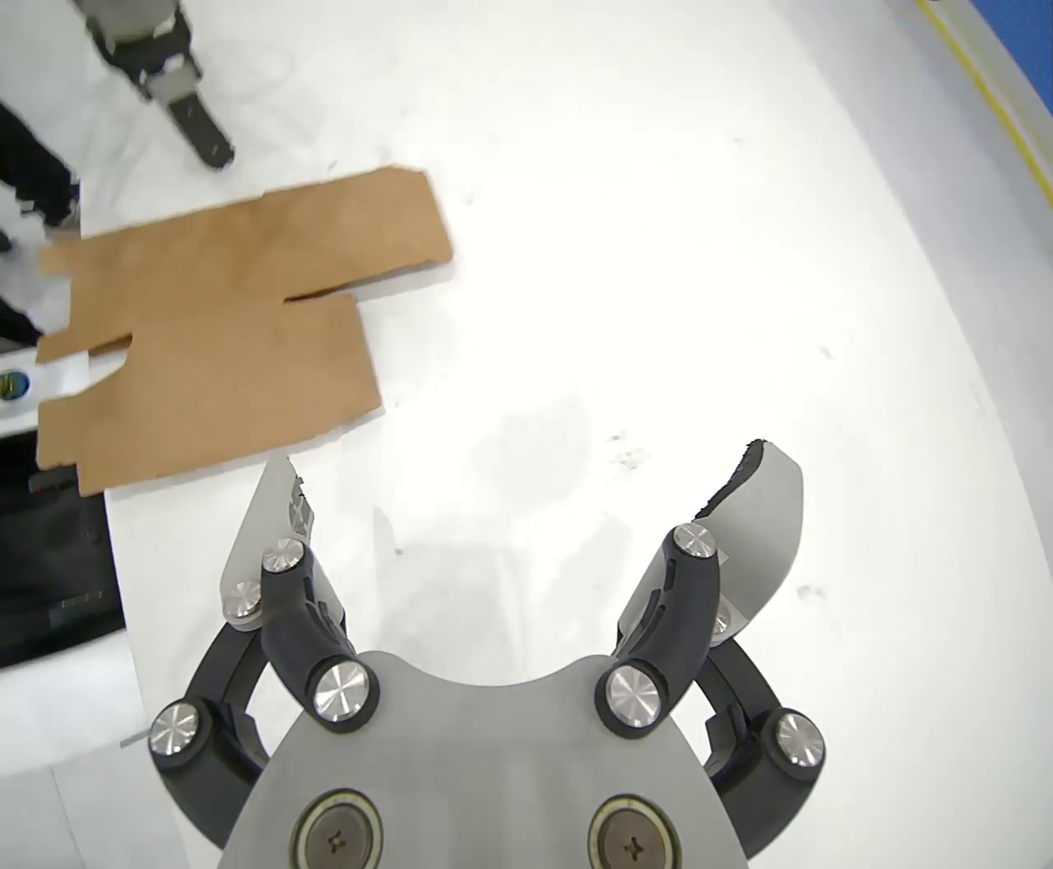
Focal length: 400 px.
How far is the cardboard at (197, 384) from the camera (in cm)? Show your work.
Physical span ≈ 8.3 cm
Opposite edges: (181, 320), (217, 462)
Span in the image = √((217 − 181)² + (462 − 320)²) = 146 px
Distance = focal length × physical span / span in the image = 400 × 8.3 / 146 = 22.7 cm
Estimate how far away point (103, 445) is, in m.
0.204
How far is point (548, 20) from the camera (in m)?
0.286
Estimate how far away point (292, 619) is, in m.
0.076
